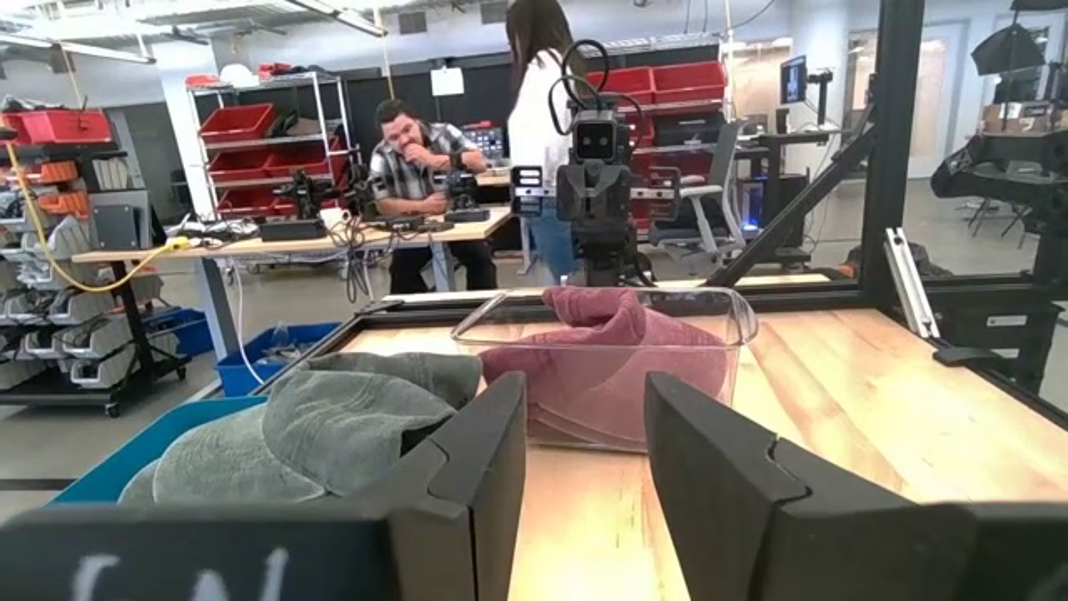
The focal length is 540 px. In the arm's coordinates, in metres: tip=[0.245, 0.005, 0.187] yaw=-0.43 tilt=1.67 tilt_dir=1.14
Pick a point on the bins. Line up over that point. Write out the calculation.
Bins: pixel (584, 393)
Spot straight below the gripper: below the picture
Gap right in the picture ~ 0.019 m
Gap up in the picture ~ 0.314 m
Picture right, in the arm's axes = (cos(yaw), sin(yaw)) = (cos(-0.43), sin(-0.43)) = (0.909, -0.417)
Picture up, in the arm's axes = (-sin(yaw), cos(yaw)) = (0.417, 0.909)
Move = gap right * picture right + gap up * picture up = 0.019 * (0.909, -0.417) + 0.314 * (0.417, 0.909) = (0.148, 0.278) m
Target = tip + move = (0.245, 0.005) + (0.148, 0.278) = (0.393, 0.283) m
Length of the move = sqrt(0.148**2 + 0.278**2) = 0.315 m
Lined up before moving (within 0.02 m)? 0.315 >= 0.02, so no
